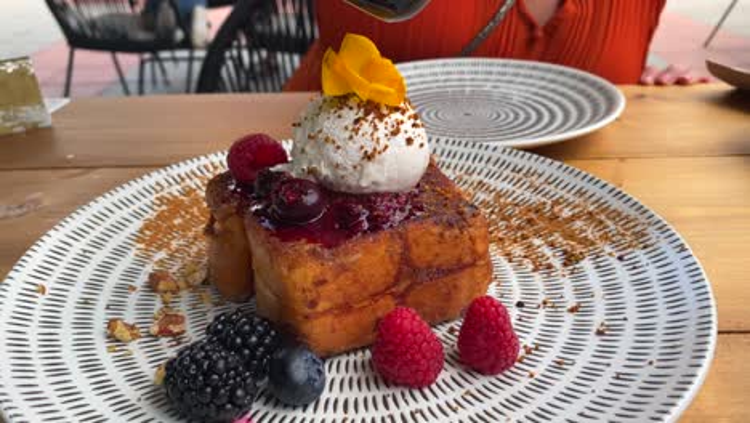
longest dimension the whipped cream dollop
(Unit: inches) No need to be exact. 2 inches
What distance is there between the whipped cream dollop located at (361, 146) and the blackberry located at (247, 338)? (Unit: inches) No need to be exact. 3 inches
